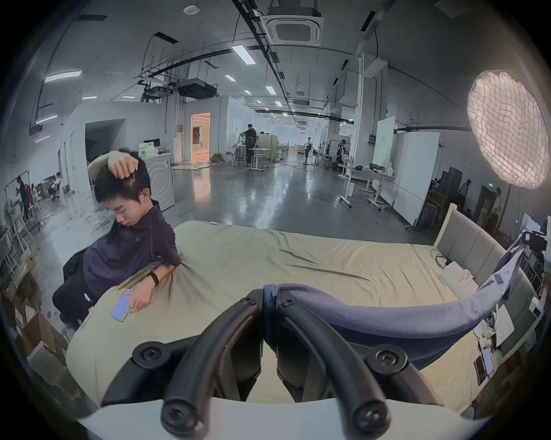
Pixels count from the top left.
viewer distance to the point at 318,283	2.1 feet
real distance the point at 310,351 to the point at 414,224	10.8 feet
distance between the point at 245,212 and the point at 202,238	4.9 feet
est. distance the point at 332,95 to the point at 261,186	18.6 feet
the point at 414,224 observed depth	7.3 feet
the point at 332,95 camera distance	17.6 feet
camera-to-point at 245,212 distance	7.7 feet
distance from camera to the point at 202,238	2.8 feet
